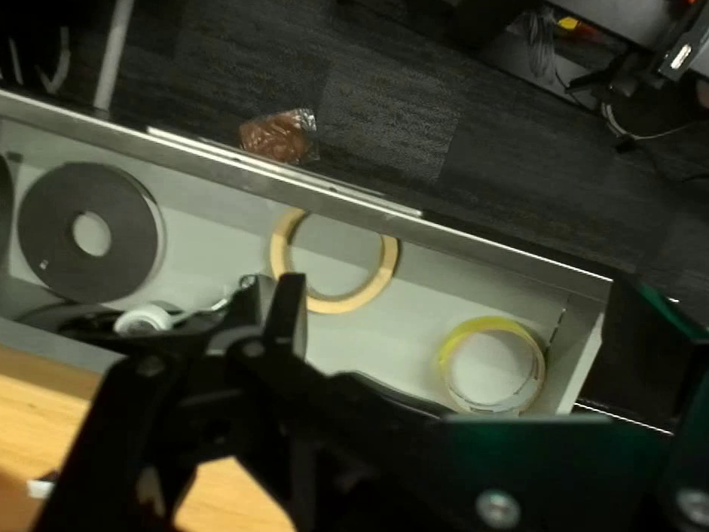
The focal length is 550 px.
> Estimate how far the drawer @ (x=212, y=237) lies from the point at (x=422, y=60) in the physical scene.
~33.4 inches
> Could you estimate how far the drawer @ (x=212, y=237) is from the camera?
~19.3 inches
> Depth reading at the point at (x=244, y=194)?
~19.0 inches
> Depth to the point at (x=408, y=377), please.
~19.8 inches
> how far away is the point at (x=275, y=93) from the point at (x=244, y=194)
~31.4 inches
